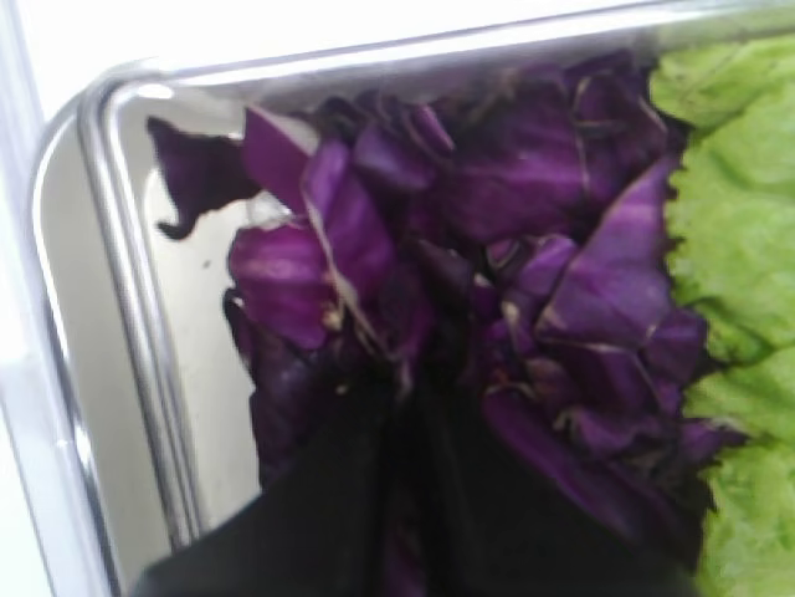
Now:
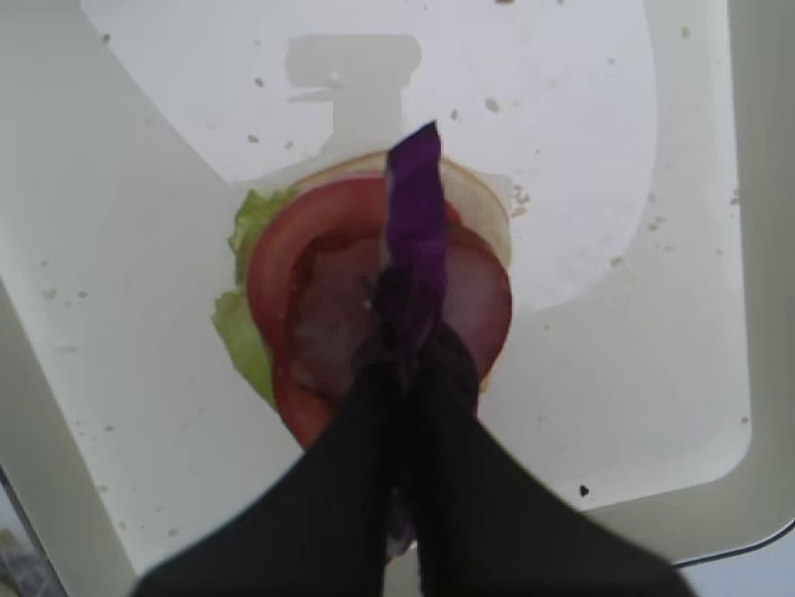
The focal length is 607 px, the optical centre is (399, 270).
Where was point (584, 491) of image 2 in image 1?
out of view
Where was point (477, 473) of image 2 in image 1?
on the gripper
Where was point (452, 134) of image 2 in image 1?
out of view
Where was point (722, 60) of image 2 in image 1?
out of view
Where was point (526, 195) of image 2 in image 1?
out of view
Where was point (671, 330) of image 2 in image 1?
out of view
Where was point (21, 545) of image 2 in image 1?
out of view
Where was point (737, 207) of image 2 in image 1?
out of view
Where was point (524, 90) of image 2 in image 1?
out of view
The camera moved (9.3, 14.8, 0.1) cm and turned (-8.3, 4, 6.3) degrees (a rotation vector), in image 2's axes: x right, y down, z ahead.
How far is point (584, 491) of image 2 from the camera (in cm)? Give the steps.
Match in image 1: out of view, so can't triangulate
Depth by eye ≈ 22.7 cm
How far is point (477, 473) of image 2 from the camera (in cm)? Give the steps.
Match in image 1: it moves with the camera, so can't triangulate
Depth by eye ≈ 7.8 cm
